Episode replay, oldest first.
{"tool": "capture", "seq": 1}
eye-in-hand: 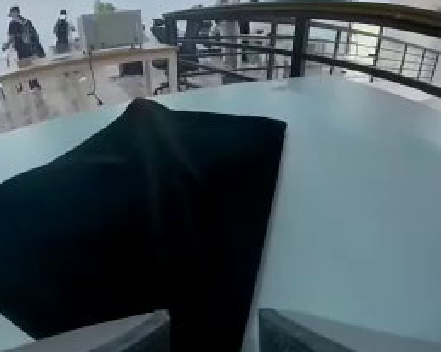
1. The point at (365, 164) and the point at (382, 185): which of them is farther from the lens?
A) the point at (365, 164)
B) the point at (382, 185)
A)
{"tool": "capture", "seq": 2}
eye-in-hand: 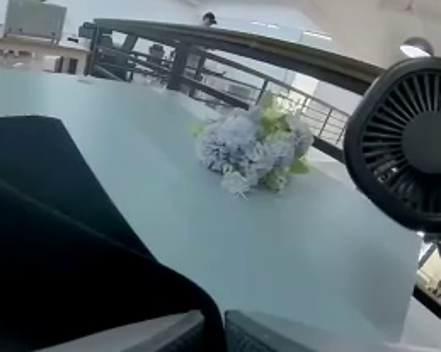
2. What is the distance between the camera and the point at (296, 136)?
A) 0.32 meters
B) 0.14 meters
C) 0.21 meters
A)
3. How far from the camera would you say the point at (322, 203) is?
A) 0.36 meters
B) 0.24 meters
A)
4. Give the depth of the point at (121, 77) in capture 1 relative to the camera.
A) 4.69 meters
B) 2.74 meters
A)
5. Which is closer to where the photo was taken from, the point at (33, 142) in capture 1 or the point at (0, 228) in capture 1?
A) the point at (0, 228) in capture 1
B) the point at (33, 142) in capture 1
A)
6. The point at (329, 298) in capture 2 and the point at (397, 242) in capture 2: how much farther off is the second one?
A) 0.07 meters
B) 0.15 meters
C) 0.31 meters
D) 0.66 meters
B)
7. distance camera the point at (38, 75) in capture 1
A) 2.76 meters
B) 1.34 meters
B)
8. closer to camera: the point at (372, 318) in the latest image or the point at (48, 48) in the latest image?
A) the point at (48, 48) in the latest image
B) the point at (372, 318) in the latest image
B)
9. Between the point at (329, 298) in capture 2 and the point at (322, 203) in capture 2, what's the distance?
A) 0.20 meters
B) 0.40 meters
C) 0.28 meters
A)
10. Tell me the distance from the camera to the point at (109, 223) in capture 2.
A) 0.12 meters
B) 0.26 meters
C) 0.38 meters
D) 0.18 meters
D)
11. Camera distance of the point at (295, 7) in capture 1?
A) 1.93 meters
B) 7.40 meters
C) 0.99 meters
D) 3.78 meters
C)
